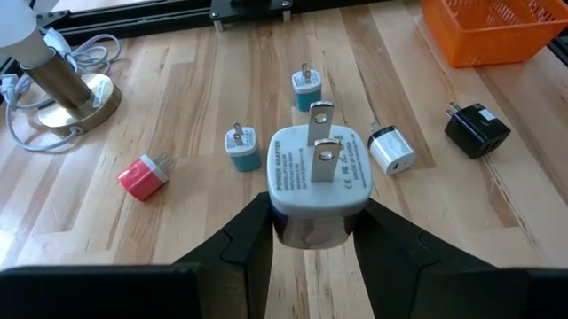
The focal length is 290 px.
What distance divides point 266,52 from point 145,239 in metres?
0.288

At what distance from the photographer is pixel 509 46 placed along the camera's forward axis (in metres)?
0.310

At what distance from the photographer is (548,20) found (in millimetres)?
309

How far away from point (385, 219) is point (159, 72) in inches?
16.42

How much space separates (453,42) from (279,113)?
0.689 feet

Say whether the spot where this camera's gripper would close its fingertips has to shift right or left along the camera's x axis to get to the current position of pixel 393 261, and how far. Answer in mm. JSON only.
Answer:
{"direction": "right", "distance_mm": 17}

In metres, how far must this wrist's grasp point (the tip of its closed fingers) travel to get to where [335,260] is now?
0.142

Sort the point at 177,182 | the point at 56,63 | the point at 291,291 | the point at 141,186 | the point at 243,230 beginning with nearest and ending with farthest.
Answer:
1. the point at 243,230
2. the point at 291,291
3. the point at 141,186
4. the point at 177,182
5. the point at 56,63

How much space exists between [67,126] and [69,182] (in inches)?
3.07

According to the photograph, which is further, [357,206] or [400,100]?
[400,100]

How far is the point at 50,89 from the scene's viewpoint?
0.332 meters

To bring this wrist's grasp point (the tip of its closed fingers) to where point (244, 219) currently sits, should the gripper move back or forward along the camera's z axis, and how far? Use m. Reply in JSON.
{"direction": "back", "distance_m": 0.028}

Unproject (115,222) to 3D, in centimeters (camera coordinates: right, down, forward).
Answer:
(-16.6, 5.9, 27.7)

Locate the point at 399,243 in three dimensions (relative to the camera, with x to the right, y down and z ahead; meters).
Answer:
(0.027, 0.020, 0.069)

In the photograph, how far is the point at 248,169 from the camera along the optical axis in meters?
0.291

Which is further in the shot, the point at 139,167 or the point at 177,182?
the point at 177,182

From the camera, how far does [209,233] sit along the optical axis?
10.23 inches

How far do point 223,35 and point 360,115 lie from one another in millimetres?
265

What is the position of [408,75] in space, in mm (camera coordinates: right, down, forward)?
(148, -105, 346)

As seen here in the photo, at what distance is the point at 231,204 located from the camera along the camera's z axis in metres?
0.275

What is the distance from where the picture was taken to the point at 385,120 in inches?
12.21

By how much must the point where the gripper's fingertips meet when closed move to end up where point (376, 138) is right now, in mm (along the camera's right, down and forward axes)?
(73, -41, 153)

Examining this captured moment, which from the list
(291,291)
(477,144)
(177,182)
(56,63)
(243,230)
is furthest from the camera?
(56,63)

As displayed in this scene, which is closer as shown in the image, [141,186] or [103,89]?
[141,186]

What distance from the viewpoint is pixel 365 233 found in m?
0.090

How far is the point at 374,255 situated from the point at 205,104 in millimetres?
322

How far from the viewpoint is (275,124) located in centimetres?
32.7
